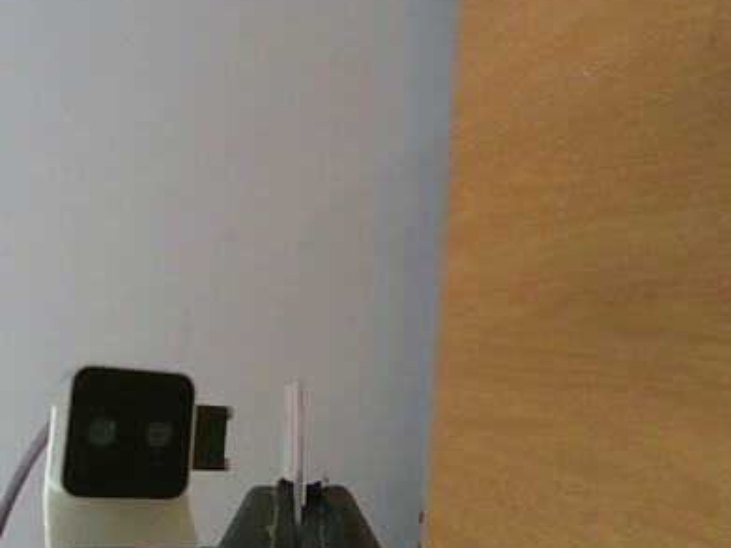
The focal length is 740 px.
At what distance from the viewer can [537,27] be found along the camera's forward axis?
568 millimetres

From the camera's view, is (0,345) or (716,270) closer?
(716,270)

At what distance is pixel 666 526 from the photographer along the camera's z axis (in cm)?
39.9

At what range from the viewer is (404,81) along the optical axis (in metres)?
0.76

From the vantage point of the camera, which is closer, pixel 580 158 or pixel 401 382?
pixel 580 158

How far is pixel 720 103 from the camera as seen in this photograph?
0.40 m

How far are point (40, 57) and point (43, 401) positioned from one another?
1.018ft

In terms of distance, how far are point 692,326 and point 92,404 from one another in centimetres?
30.5

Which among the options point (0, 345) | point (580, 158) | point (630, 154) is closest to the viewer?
point (630, 154)

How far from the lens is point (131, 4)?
0.67 meters

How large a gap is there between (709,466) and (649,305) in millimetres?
92

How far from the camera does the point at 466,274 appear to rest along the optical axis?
24.91 inches

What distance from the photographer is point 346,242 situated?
2.400ft

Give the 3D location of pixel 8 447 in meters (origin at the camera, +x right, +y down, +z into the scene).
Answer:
(-0.312, 0.152, 0.615)

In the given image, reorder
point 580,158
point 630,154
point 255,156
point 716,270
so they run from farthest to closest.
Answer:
point 255,156 → point 580,158 → point 630,154 → point 716,270

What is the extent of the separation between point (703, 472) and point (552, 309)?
0.522 feet

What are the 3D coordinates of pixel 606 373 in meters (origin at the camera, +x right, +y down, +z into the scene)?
(0.143, 0.059, 0.454)

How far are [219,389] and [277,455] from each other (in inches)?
3.32

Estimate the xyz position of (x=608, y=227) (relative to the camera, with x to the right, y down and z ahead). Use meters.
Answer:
(0.148, -0.029, 0.466)

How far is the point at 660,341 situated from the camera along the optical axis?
41.6 cm

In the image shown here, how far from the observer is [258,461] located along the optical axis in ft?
2.27

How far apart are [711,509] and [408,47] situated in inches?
21.22
